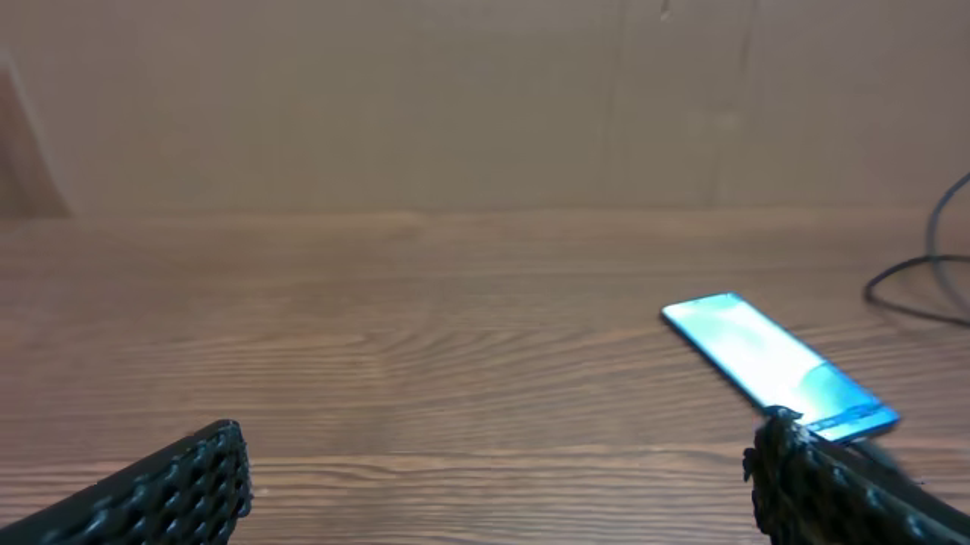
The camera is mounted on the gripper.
Q: lateral offset of the phone from the end effector's fingertips. Answer in centimeters. Positive means right.
+20.8
What forward advance puts the fingertips level with the phone? Answer in centimeters.
21.1
